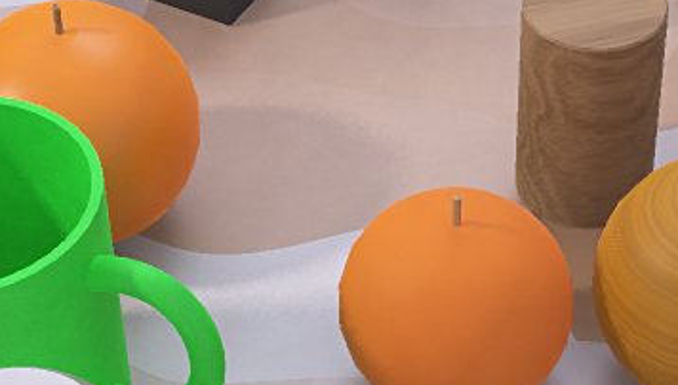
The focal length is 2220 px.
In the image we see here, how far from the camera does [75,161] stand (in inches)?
24.82

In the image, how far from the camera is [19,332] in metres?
0.593

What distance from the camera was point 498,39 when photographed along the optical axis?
0.797m

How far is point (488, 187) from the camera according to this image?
739 mm
